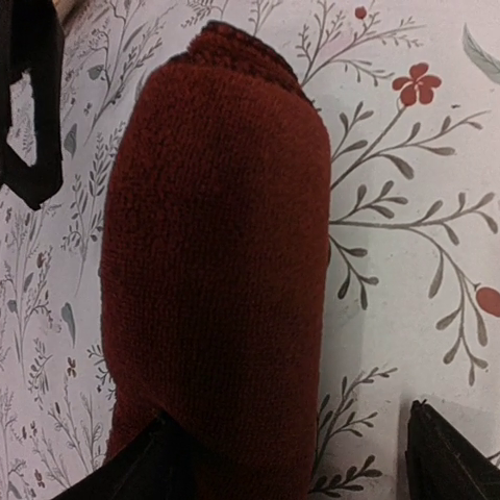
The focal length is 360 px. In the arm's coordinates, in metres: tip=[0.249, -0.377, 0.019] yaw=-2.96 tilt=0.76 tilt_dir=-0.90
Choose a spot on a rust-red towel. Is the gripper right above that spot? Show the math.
Rust-red towel: at (216, 247)
Spot straight below the gripper: (299, 424)
Error right in the image ≈ -0.005 m
Error up in the image ≈ 0.047 m
Image right, in the arm's axes = (cos(yaw), sin(yaw)) = (cos(-2.96), sin(-2.96)) = (-0.984, -0.181)
Image up, in the arm's axes = (-sin(yaw), cos(yaw)) = (0.181, -0.984)
Move = error right × image right + error up × image up = -0.005 × (-0.984, -0.181) + 0.047 × (0.181, -0.984) = (0.013, -0.045) m
Target = tip + move = (0.249, -0.377) + (0.013, -0.045) = (0.262, -0.422) m
Length of the move = √(0.013² + (-0.045)²) = 0.047 m
Lined up (within 0.02 m)? 0.047 ≥ 0.02, so no
